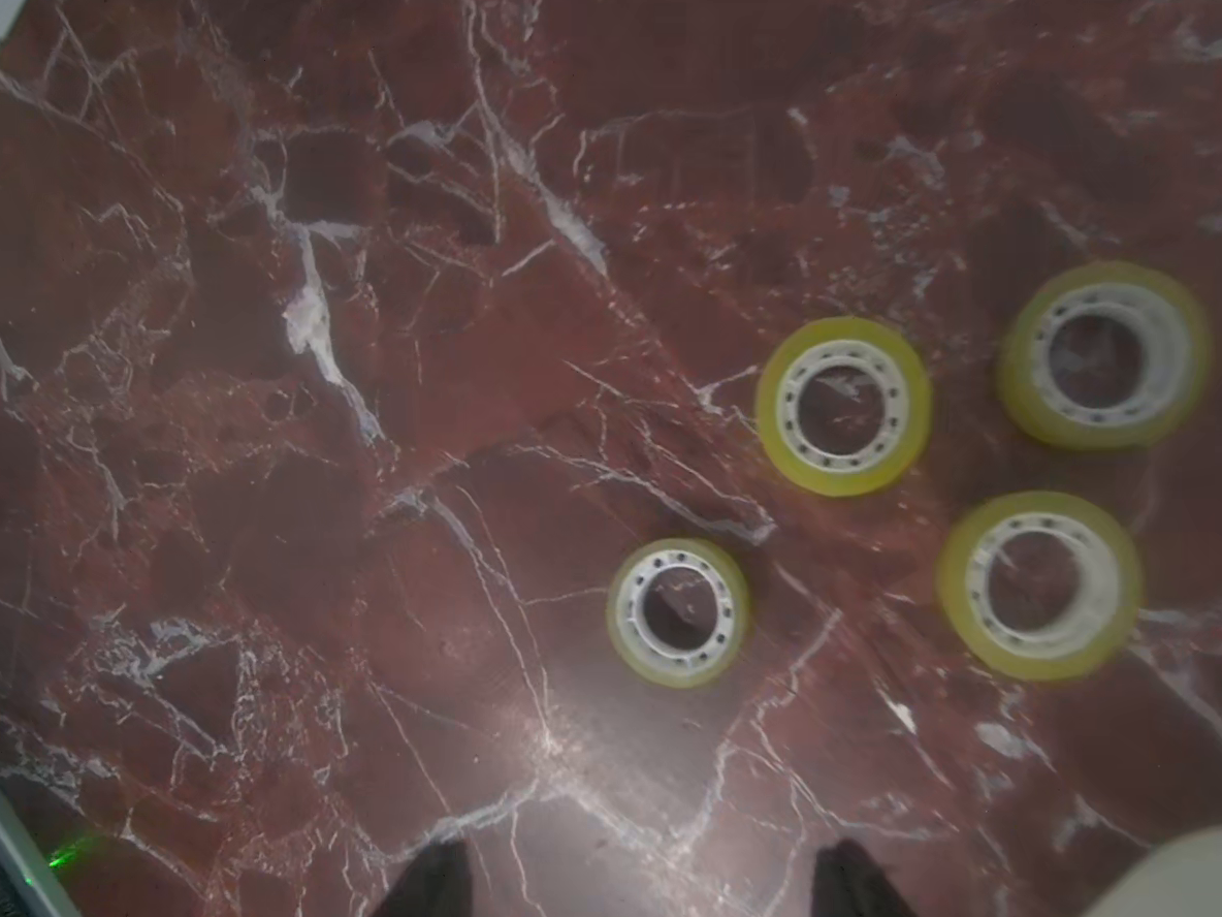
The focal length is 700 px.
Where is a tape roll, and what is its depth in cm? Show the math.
Position in the image: (863, 346)
Edge pixels: (757, 407), (930, 407)
Apparent span = 930 - 757 = 173 px
True span ≈ 4.7 cm
Distance from the camera = focal length × true span / apparent span = 700 × 4.7 / 173 = 19.0 cm
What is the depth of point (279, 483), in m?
0.275
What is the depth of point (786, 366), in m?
0.203
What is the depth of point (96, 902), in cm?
29.6
